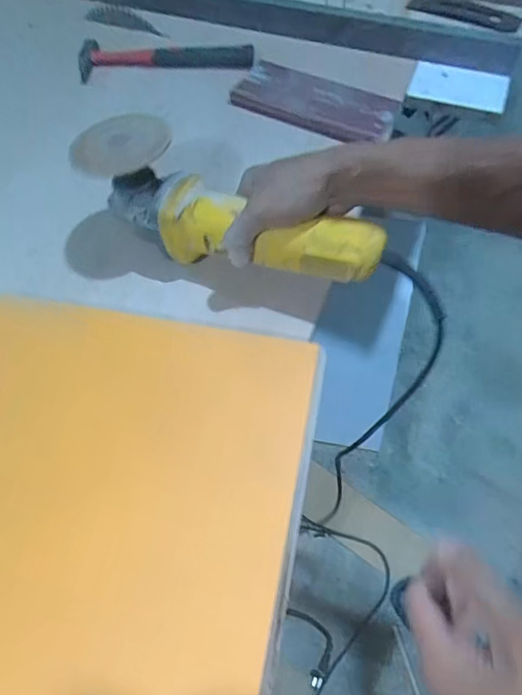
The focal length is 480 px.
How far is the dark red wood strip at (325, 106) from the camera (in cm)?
60.1
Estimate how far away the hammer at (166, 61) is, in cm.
66.5
